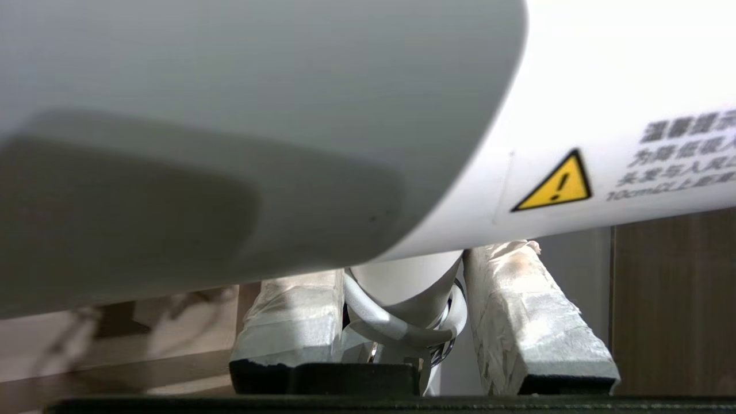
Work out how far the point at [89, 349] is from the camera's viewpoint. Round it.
About 23 inches from the camera.
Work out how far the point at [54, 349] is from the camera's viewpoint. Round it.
About 22 inches from the camera.
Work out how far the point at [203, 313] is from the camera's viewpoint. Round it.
About 27 inches from the camera.
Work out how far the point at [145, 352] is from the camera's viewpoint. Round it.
About 25 inches from the camera.
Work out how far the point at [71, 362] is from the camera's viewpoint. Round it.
About 22 inches from the camera.
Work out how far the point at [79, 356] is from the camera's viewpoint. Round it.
About 23 inches from the camera.
